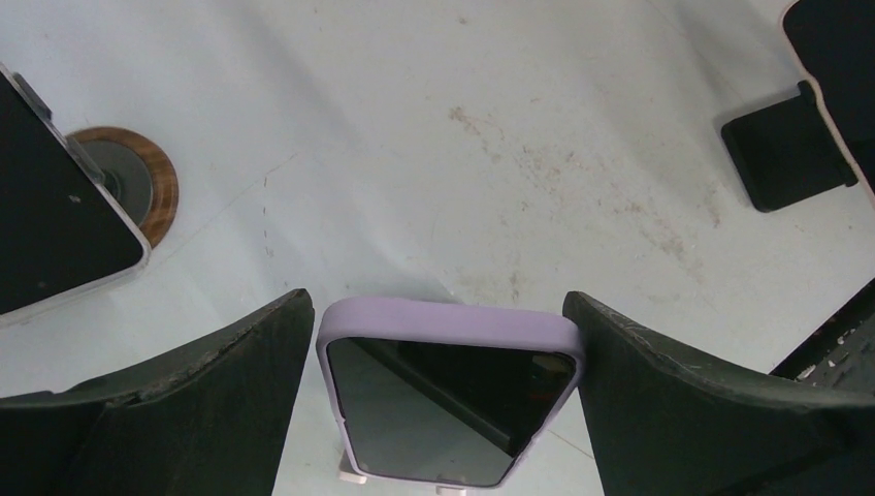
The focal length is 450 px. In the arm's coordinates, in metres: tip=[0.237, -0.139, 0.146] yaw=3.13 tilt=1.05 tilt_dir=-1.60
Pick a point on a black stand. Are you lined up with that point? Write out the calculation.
Black stand: at (791, 164)
Going straight down, the gripper lands at: (433, 301)
Error right in the picture ≈ 0.252 m
Error up in the picture ≈ 0.101 m
Picture right, in the arm's axes = (cos(yaw), sin(yaw)) = (cos(3.13), sin(3.13)) = (-1.000, 0.012)
Picture up, in the arm's axes = (-sin(yaw), cos(yaw)) = (-0.012, -1.000)
Move = error right × picture right + error up × picture up = 0.252 × (-1.000, 0.012) + 0.101 × (-0.012, -1.000) = (-0.253, -0.098) m
New position = tip + move = (0.237, -0.139) + (-0.253, -0.098) = (-0.016, -0.237) m
Length of the move = √((-0.253)² + (-0.098)²) = 0.271 m
Lined up (within 0.02 m)? 0.271 ≥ 0.02, so no
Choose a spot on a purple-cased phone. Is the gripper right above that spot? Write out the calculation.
Purple-cased phone: at (396, 319)
Going straight down, the gripper lands at: (433, 301)
Error right in the picture ≈ -0.010 m
Error up in the picture ≈ -0.006 m
Picture right, in the arm's axes = (cos(yaw), sin(yaw)) = (cos(3.13), sin(3.13)) = (-1.000, 0.012)
Picture up, in the arm's axes = (-sin(yaw), cos(yaw)) = (-0.012, -1.000)
Move = error right × picture right + error up × picture up = -0.010 × (-1.000, 0.012) + (-0.006) × (-0.012, -1.000) = (0.010, 0.006) m
New position = tip + move = (0.237, -0.139) + (0.010, 0.006) = (0.247, -0.133) m
Length of the move = √(0.010² + 0.006²) = 0.012 m
Lined up (within 0.02 m)? 0.012 < 0.02, so yes
